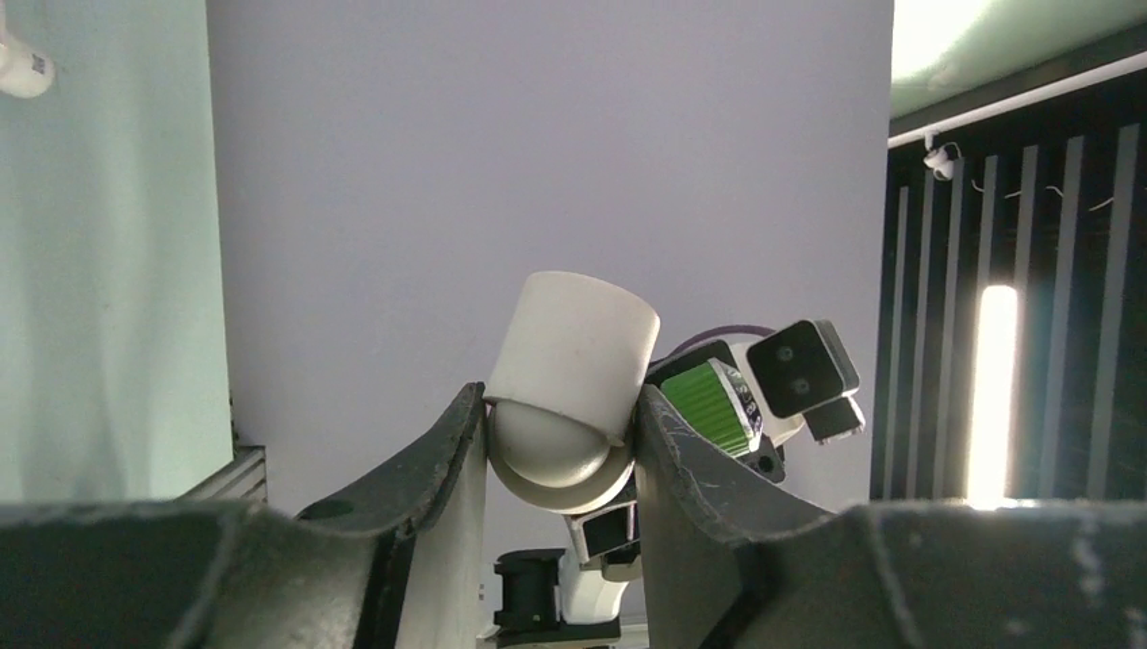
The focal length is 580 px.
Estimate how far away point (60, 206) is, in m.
0.453
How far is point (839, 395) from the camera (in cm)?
28.3
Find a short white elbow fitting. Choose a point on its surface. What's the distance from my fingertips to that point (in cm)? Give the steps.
Where the fingertips would meet: pixel (568, 395), depth ≈ 14.9 cm
Short white elbow fitting: pixel (571, 365), depth ≈ 12.3 cm
Ahead = object depth − fingertip depth = 12.3 − 14.9 = -2.6 cm
Right of the fingertips ≈ 0.1 cm
Down from the fingertips ≈ -0.9 cm
Distance = √(ahead² + right² + down²) = √((-2.6)² + 0.1² + (-0.9)²) = 2.8 cm
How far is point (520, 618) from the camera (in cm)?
56.9
